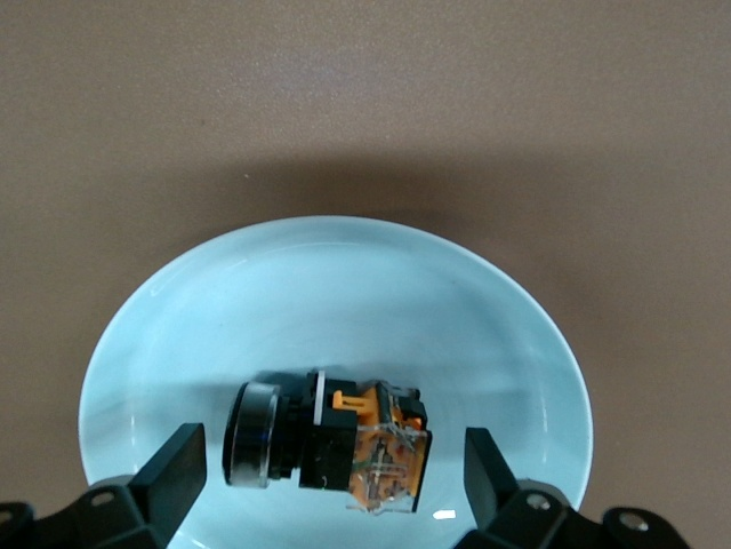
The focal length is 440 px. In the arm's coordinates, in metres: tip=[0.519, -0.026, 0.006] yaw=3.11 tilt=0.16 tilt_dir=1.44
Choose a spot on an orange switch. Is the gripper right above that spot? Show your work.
Orange switch: at (332, 445)
Spot straight below the gripper: (339, 437)
Error right in the image ~ -0.001 m
Error up in the image ~ 0.007 m
Image right, in the arm's axes = (cos(yaw), sin(yaw)) = (cos(3.11), sin(3.11)) = (-1.000, 0.032)
Image up, in the arm's axes = (-sin(yaw), cos(yaw)) = (-0.032, -1.000)
Move = error right * image right + error up * image up = -0.001 * (-1.000, 0.032) + 0.007 * (-0.032, -1.000) = (0.001, -0.007) m
Goal = tip + move = (0.519, -0.026) + (0.001, -0.007) = (0.520, -0.033) m
Length of the move = sqrt(0.001**2 + (-0.007)**2) = 0.007 m
Lined up (within 0.02 m)? 0.007 < 0.02, so yes
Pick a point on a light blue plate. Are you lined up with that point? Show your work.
Light blue plate: at (332, 299)
Spot straight below the gripper: (339, 437)
Error right in the image ~ -0.002 m
Error up in the image ~ 0.050 m
Image right, in the arm's axes = (cos(yaw), sin(yaw)) = (cos(3.11), sin(3.11)) = (-1.000, 0.032)
Image up, in the arm's axes = (-sin(yaw), cos(yaw)) = (-0.032, -1.000)
Move = error right * image right + error up * image up = -0.002 * (-1.000, 0.032) + 0.050 * (-0.032, -1.000) = (0.000, -0.050) m
Goal = tip + move = (0.519, -0.026) + (0.000, -0.050) = (0.519, -0.076) m
Length of the move = sqrt(0.000**2 + (-0.050)**2) = 0.050 m
Lined up (within 0.02 m)? 0.050 >= 0.02, so no
